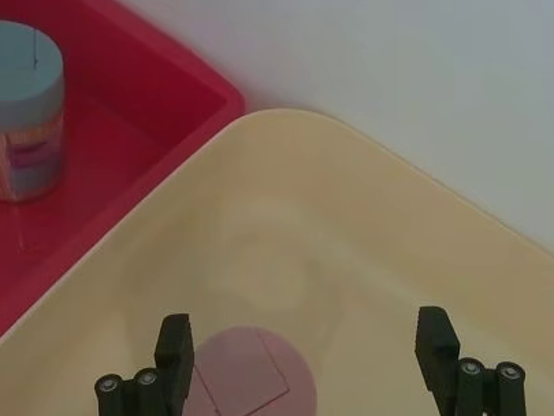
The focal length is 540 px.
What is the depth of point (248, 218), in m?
0.31
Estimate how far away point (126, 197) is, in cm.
22.2
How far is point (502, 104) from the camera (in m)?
0.23
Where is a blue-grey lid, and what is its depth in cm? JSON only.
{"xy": [0, 108], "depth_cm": 22.0}
